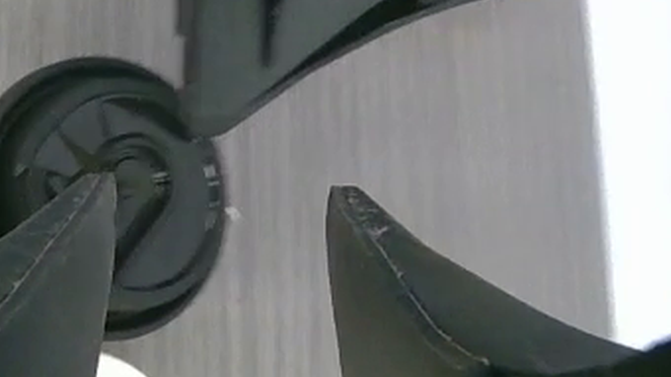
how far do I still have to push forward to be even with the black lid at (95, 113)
About 2.5 inches.
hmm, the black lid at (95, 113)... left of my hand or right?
Left.
